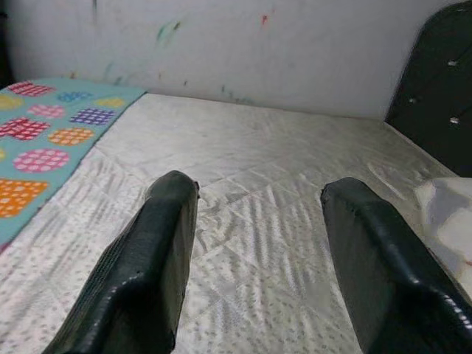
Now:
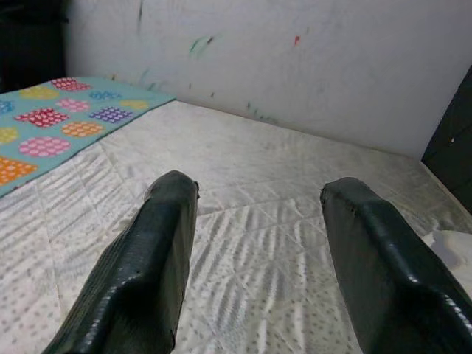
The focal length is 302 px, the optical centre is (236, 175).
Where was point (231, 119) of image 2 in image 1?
[210, 105]
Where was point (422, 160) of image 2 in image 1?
[386, 121]
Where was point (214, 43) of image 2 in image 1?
[182, 28]
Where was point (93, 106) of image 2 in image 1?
[68, 110]
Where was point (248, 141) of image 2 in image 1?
[237, 124]
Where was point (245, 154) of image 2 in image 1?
[241, 138]
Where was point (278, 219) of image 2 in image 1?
[298, 193]
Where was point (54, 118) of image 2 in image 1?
[34, 128]
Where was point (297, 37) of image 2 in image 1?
[265, 17]
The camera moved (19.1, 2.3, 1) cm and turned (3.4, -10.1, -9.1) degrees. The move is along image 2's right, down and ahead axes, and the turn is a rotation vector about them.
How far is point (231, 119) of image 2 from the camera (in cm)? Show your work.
Match in image 1: (210, 105)
Lens distortion: small
Without the rotation = (210, 105) rotated by (-3.4, 10.1, 9.1) degrees = (273, 124)
Shift in x = 273 − 231 = 42 px
Pixels from centre = 273 − 236 = 37 px
Depth = (focal length × move right − pixels from centre × move ahead) ÷ shift = (302 × 19.1 − 37 × 1) ÷ 42 = (5768.2 − 37) ÷ 42 = 5731.2 ÷ 42 = 136.5 cm
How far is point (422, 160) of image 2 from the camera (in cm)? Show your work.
Match in image 1: (386, 121)
Lens distortion: small
Without the rotation = (386, 121) rotated by (-3.4, 10.1, 9.1) degrees = (464, 166)
Shift in x = 464 − 422 = 42 px
Pixels from centre = 464 − 236 = 228 px
Depth = (focal length × move right − pixels from centre × move ahead) ÷ shift = (302 × 19.1 − 228 × 1) ÷ 42 = (5768.2 − 228) ÷ 42 = 5540.2 ÷ 42 = 131.9 cm
